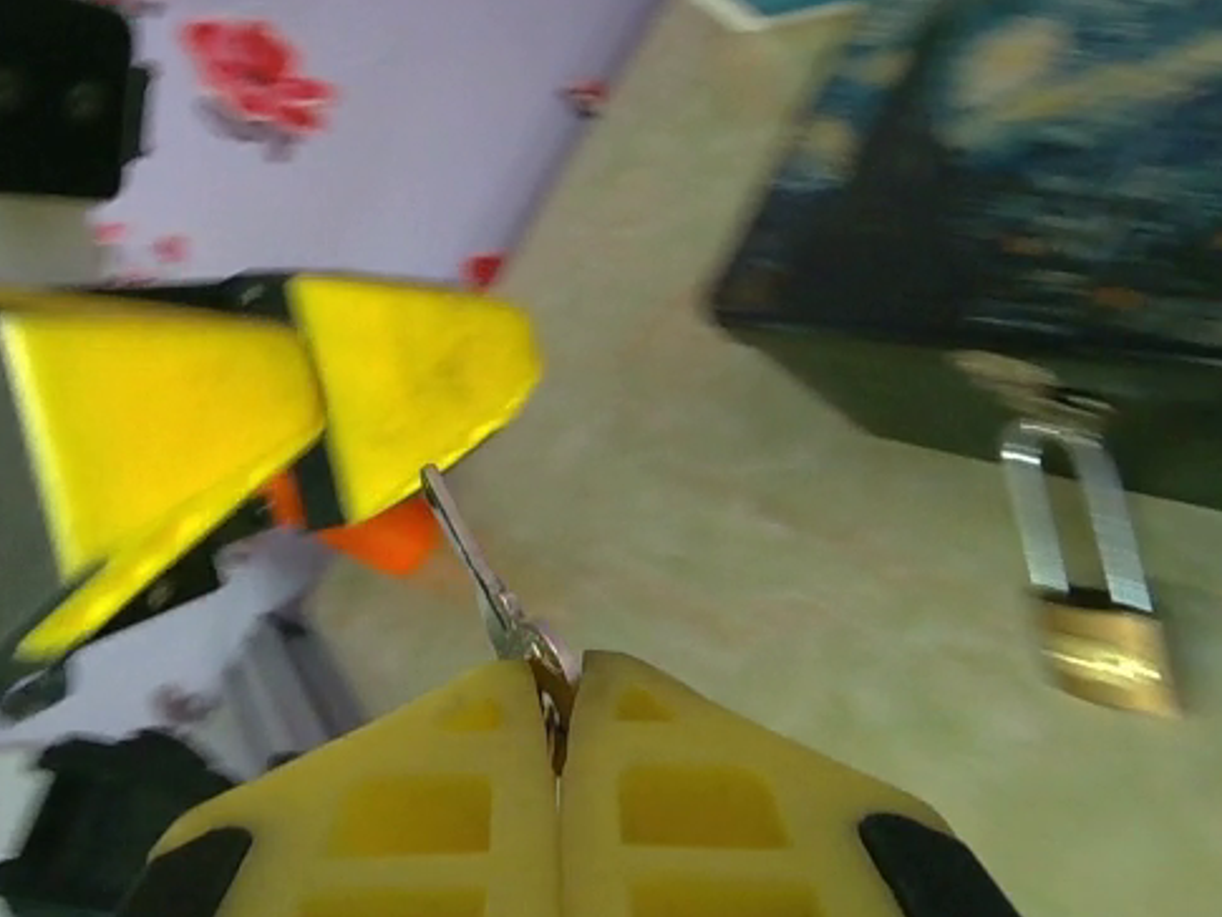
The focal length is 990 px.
Question: From this vantage point, how far off is the padlock at [1102, 641] in centimeters?
Answer: 23.5 centimetres

Question: Give the true size of the padlock at [1102, 641] along its longest axis. (in centimeters)
Answer: 7.0 centimetres

